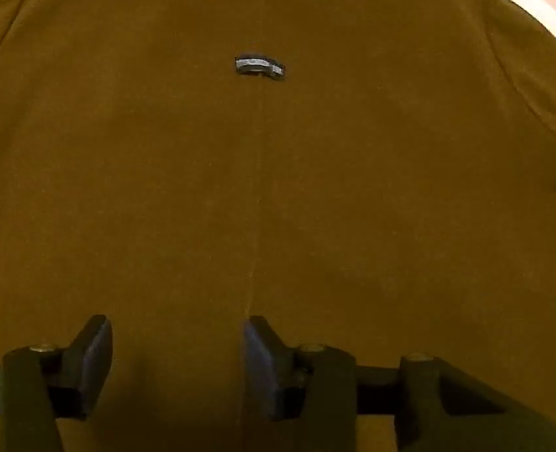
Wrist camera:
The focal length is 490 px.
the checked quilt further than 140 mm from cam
not in the image
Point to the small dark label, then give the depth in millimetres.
259,65, 286 mm
